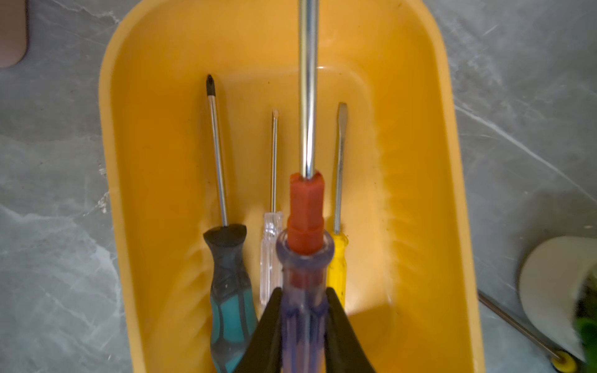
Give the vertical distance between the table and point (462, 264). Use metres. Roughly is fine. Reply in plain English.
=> Its height is 0.07 metres.
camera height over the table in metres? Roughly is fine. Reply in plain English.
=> It's 0.17 metres up.
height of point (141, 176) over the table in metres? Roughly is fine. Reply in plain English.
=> Its height is 0.06 metres.
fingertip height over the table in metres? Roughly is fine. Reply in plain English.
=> The tips are 0.07 metres up.
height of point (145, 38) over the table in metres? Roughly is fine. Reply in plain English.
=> It's 0.06 metres up.
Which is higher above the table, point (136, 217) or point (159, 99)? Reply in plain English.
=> Point (136, 217) is higher.
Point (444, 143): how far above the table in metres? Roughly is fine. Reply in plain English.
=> It's 0.06 metres up.
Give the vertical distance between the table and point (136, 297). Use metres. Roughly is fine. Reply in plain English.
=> Its height is 0.07 metres.
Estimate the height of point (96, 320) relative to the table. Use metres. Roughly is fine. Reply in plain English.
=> It's 0.00 metres up.
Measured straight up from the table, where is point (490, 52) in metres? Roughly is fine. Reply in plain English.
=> It's 0.00 metres up.
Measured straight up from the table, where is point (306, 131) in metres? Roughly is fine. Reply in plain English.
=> Its height is 0.10 metres.
